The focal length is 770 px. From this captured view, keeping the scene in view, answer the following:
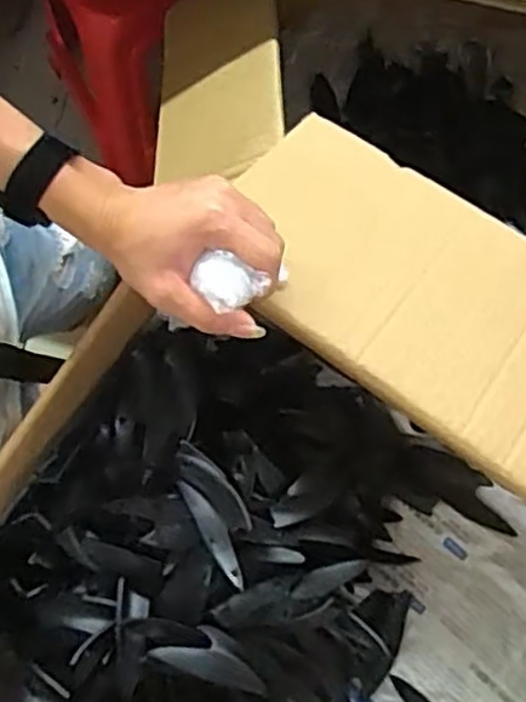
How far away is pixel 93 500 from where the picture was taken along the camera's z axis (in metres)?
0.563

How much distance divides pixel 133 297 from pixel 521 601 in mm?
361

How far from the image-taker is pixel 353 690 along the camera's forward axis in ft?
1.965

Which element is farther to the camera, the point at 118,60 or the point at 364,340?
the point at 118,60

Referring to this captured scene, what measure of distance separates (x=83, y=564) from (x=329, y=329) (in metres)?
0.243

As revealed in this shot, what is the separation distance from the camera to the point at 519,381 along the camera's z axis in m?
0.503

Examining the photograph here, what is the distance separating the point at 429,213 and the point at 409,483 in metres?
0.209

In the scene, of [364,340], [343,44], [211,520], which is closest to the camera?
[364,340]

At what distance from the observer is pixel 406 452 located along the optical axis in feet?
2.033

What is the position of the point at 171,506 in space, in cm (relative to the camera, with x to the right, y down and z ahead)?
(-6.4, 10.7, 55.9)

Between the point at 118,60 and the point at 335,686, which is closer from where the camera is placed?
the point at 335,686

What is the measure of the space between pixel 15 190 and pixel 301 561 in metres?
0.317

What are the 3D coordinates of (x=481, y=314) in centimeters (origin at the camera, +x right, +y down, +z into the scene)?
(15.0, -2.6, 52.7)

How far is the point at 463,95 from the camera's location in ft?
3.268

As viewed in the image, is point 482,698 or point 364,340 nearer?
point 364,340

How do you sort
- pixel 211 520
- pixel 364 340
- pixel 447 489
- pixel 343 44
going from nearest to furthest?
pixel 364 340, pixel 211 520, pixel 447 489, pixel 343 44

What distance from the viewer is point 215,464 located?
21.98 inches

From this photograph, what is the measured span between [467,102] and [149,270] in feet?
2.312

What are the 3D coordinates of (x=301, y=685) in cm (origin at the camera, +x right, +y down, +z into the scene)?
(2.7, 23.5, 58.4)

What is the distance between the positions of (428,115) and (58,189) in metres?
0.688

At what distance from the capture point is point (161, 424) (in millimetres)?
581

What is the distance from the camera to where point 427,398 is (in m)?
0.489

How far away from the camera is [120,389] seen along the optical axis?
58.6cm
